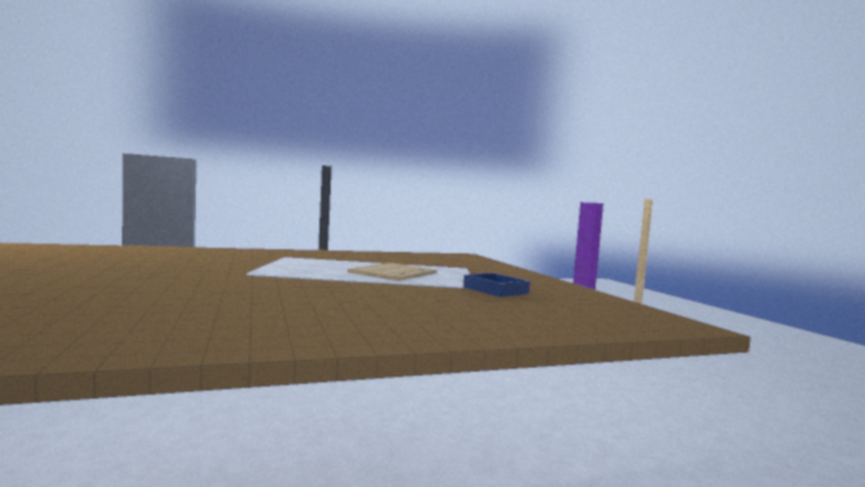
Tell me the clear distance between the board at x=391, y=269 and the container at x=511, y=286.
133 mm.
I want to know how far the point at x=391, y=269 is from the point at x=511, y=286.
318 mm.
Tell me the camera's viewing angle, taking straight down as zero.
85°.
